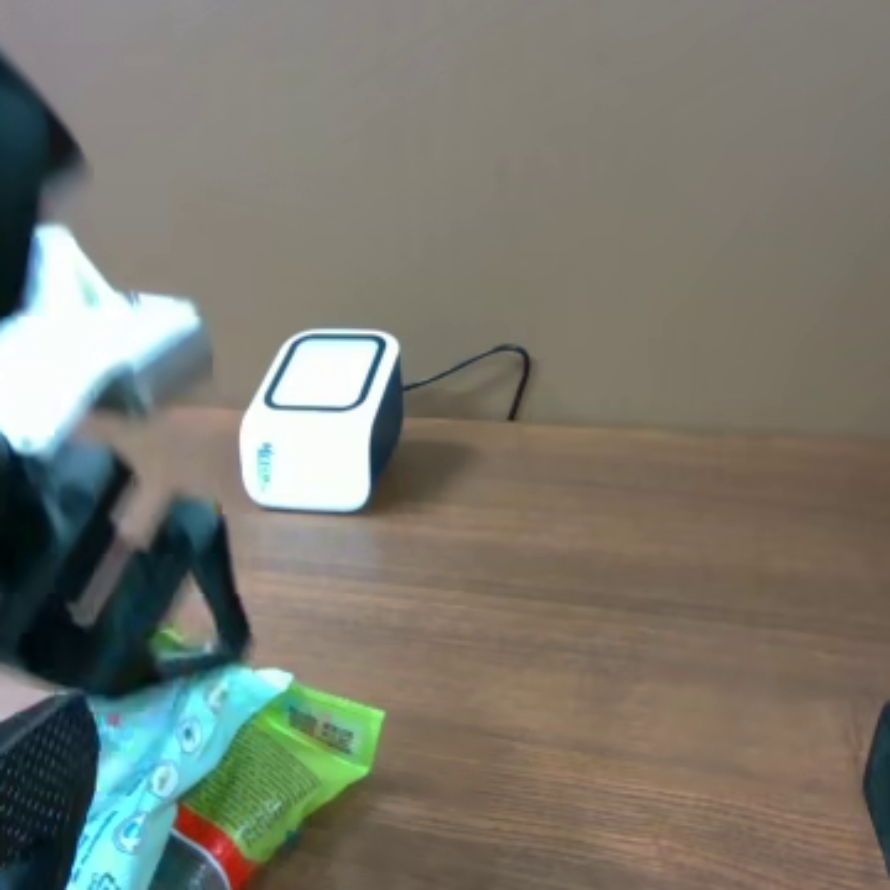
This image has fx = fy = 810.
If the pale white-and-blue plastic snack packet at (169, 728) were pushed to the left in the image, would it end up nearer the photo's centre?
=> no
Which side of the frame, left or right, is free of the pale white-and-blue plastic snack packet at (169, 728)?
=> right
